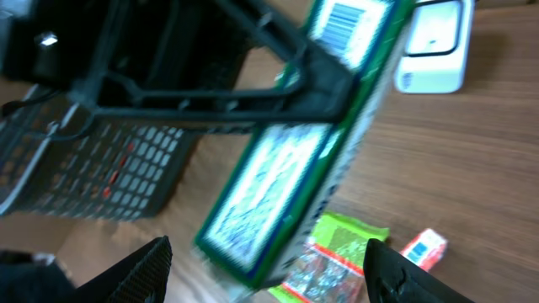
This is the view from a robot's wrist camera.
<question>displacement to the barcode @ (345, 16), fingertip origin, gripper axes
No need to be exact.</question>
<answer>Right: 22 mm, up: 74 mm, forward: 12 mm</answer>
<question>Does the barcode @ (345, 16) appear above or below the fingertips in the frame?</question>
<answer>Above</answer>
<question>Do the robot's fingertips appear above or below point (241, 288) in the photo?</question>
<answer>Above</answer>
